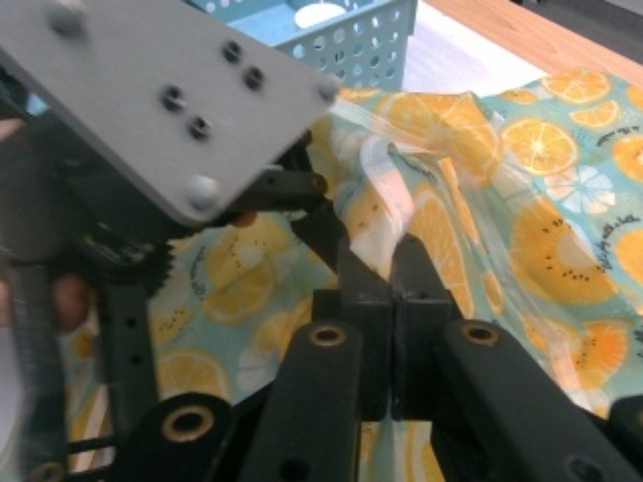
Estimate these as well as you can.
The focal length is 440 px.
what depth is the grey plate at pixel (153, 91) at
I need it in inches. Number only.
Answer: 2.9
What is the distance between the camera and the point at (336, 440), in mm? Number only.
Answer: 63
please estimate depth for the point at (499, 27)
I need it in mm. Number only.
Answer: 426
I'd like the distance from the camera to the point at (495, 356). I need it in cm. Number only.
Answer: 8.2
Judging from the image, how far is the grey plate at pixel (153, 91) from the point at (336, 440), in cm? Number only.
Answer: 6.4
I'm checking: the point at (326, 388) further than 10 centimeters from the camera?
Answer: No.
